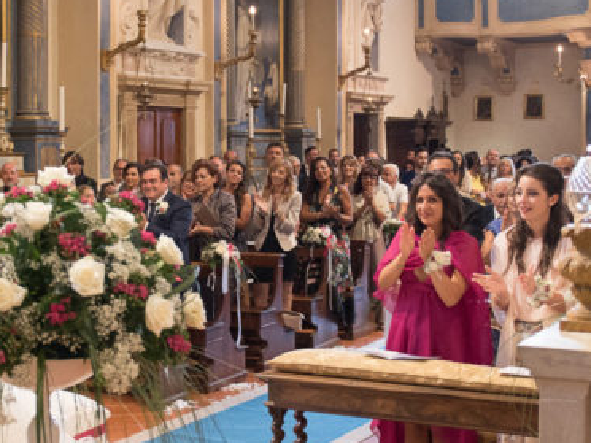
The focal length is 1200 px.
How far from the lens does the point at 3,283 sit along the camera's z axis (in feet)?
9.02

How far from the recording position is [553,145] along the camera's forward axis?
2251 centimetres

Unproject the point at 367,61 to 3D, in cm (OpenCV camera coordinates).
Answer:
(102, -229, 1733)

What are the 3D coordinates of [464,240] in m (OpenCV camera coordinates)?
(0.69, 0.08, 4.97)

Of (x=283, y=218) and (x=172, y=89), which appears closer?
(x=283, y=218)

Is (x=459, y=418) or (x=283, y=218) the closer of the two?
(x=459, y=418)

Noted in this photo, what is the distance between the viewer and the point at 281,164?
9.63 metres

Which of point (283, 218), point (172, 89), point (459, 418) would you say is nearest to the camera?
point (459, 418)

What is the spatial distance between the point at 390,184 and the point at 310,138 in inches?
178

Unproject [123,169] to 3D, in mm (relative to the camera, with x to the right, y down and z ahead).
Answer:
(-1465, -444, 10134)

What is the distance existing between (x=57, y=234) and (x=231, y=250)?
16.3 feet

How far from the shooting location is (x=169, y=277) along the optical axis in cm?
311

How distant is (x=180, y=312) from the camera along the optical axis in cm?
310

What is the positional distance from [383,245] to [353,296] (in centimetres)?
92

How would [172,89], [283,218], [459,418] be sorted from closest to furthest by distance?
[459,418] < [283,218] < [172,89]

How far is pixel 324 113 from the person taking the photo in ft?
56.2

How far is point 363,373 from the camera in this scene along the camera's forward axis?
4638mm

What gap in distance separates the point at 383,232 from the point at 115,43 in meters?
3.61

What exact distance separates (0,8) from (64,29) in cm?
91

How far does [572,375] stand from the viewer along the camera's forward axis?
9.53 feet

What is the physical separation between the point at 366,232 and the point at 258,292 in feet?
8.97

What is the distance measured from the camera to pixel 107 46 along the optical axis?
11.9 m
